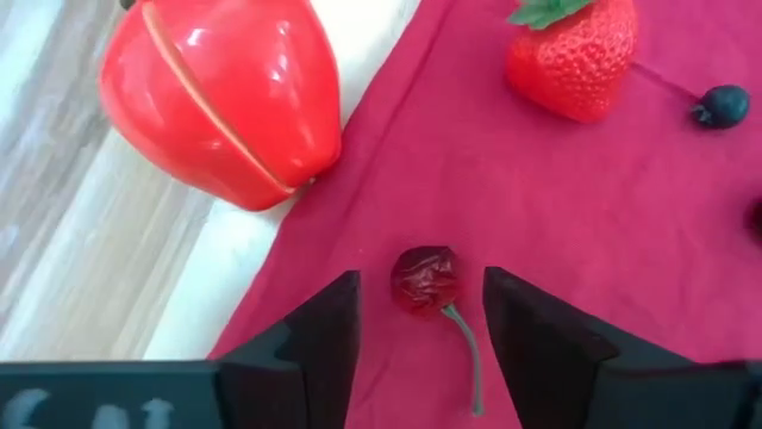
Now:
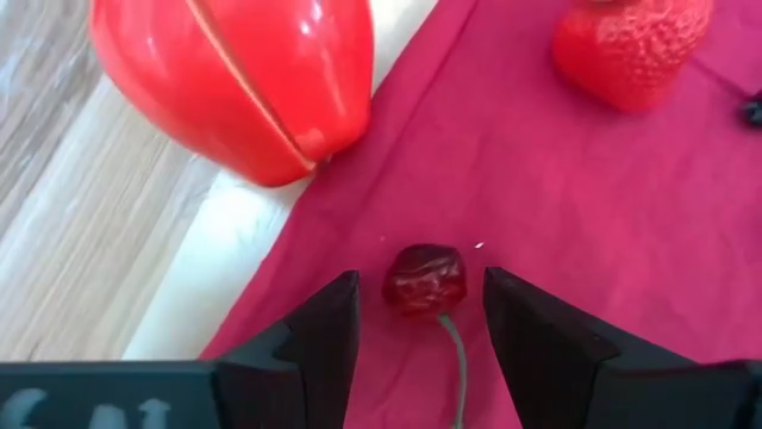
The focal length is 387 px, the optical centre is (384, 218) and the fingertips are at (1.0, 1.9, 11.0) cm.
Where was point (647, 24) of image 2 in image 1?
[577, 47]
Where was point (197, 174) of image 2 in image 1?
[196, 203]
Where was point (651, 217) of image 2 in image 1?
[611, 216]
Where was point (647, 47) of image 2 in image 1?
[581, 66]
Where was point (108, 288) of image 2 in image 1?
[126, 304]
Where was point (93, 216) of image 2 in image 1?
[110, 244]
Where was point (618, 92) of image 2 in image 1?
[567, 106]
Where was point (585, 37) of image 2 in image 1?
[529, 61]
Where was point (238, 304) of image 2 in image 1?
[238, 311]
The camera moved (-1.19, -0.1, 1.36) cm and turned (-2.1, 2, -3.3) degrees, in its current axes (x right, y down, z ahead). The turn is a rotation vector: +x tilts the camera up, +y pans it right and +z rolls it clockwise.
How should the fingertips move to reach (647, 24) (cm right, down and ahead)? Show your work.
Same point in image 1: (577, 47)
Lens distortion: small
Without the rotation = (577, 47) rotated by (2.1, -2, 3.3) degrees = (573, 44)
Disparity in x = 573 - 647 = -74 px
Pixels from centre = 573 - 384 = 189 px
Depth = (focal length × move right - pixels from centre × move ahead) / disparity = (387 × (-1.19) - 189 × 1.36) / (-74) = (-460.53 - 257.04) / (-74) = -717.57 / (-74) = 9.7 cm
Right of the camera = (x - centre x) × depth / focal length = (647 - 384) × 9.7 / 387 = 6.6 cm
Down from the camera = (y - centre y) × depth / focal length = (24 - 218) × 9.7 / 387 = -4.9 cm
Offset = (right, down, depth) - fingertips = (6.6, -4.9, 9.7) - (1.0, 1.9, 11.0) = (5.6, -6.8, -1.3) cm
Between the fingers? no
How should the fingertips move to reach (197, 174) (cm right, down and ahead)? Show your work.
Same point in image 1: (196, 203)
Lens distortion: small
Without the rotation = (196, 203) rotated by (2.1, -2, 3.3) degrees = (180, 177)
Disparity in x = 180 - 197 = -17 px
Pixels from centre = 180 - 384 = -204 px
Depth = (focal length × move right - pixels from centre × move ahead) / disparity = (387 × (-1.19) - (-204) × 1.36) / (-17) = (-460.53 - (-277.44)) / (-17) = -183.09 / (-17) = 10.8 cm
Right of the camera = (x - centre x) × depth / focal length = (197 - 384) × 10.8 / 387 = -5.2 cm
Down from the camera = (y - centre y) × depth / focal length = (174 - 218) × 10.8 / 387 = -1.2 cm
Offset = (right, down, depth) - fingertips = (-5.2, -1.2, 10.8) - (1.0, 1.9, 11.0) = (-6.2, -3.1, -0.2) cm
Between the fingers? no
